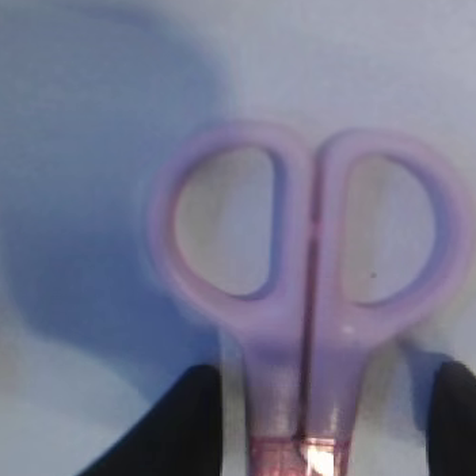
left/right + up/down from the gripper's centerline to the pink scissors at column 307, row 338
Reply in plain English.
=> Shift it 0.1 inches to the left and 0.6 inches up.
